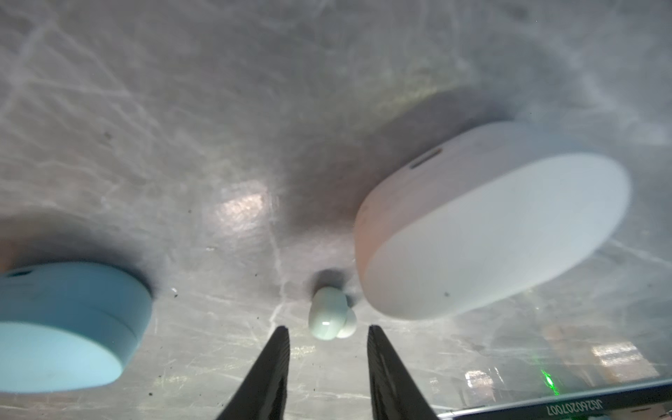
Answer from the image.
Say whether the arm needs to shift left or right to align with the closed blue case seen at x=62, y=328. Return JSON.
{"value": "left"}
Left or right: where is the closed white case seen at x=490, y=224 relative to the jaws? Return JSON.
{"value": "right"}
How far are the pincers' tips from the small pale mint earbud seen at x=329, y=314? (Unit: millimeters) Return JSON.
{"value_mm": 12}
